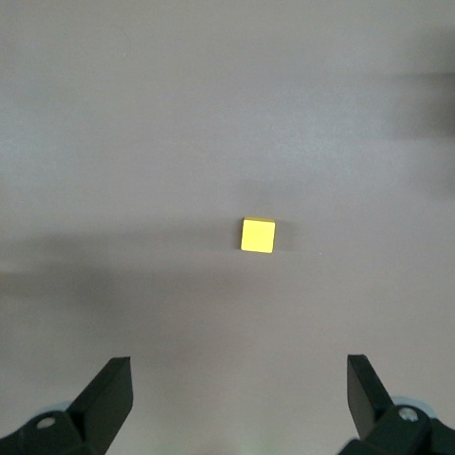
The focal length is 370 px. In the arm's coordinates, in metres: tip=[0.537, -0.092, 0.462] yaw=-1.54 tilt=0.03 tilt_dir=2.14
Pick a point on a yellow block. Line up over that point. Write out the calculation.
Yellow block: at (258, 229)
Going straight down, the gripper lands at: (260, 232)
Offset right in the picture ≈ -0.004 m
Offset up in the picture ≈ 0.004 m
Picture right, in the arm's axes = (cos(yaw), sin(yaw)) = (cos(-1.54), sin(-1.54)) = (0.031, -1.000)
Picture up, in the arm's axes = (-sin(yaw), cos(yaw)) = (1.000, 0.031)
Move = offset right · picture right + offset up · picture up = -0.004 · (0.031, -1.000) + 0.004 · (1.000, 0.031) = (0.004, 0.004) m
Goal = tip + move = (0.537, -0.092) + (0.004, 0.004) = (0.541, -0.088) m
Length of the move = √(0.004² + 0.004²) = 0.006 m
Already lined up (within 0.02 m)? 0.006 < 0.02, so yes
